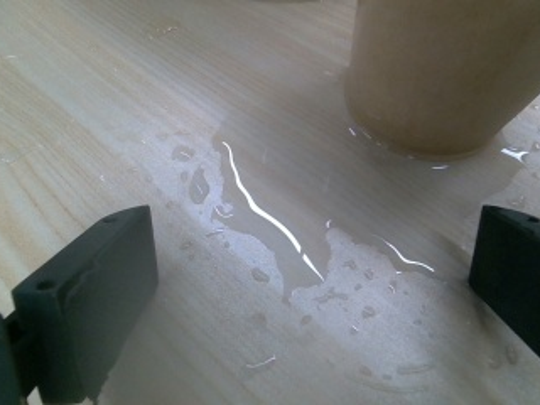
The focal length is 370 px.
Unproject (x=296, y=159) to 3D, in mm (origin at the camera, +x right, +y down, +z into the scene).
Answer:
(9, -14, 118)

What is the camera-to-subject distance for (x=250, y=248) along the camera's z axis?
10.4 cm

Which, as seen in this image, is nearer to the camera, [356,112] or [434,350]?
[434,350]

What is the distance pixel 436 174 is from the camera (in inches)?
4.50

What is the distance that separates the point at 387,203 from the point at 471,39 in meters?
0.050

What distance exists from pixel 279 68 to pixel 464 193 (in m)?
0.079

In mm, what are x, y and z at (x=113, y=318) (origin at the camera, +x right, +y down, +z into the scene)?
(-29, 22, 69)

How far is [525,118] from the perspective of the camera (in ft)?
0.407

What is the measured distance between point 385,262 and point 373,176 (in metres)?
0.028

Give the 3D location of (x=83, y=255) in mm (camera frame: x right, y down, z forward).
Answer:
(-32, 9, 63)

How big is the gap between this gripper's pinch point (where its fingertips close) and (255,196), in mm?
19

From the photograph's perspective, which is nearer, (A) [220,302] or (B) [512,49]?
(B) [512,49]

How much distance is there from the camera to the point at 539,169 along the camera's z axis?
114mm

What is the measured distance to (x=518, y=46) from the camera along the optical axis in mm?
72

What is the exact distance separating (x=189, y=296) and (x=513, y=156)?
11.0 cm

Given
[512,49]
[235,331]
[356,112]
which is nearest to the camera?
[512,49]

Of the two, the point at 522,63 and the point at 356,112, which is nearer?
the point at 522,63

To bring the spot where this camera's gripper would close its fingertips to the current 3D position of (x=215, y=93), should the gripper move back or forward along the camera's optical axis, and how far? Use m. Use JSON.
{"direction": "forward", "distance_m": 0.021}

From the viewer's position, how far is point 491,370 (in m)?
0.088

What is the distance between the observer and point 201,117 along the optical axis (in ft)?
0.420

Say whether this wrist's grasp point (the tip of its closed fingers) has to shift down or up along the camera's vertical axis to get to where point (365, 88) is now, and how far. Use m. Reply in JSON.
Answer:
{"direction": "up", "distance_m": 0.041}

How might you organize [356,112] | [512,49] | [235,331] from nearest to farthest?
[512,49] < [235,331] < [356,112]

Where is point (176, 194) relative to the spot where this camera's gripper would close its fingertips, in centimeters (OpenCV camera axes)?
(-4.1, -0.9, 0.1)

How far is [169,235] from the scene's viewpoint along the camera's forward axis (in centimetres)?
10.7

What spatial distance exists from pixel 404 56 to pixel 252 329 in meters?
0.077

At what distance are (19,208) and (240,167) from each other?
0.068 m

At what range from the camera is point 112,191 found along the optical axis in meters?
0.115
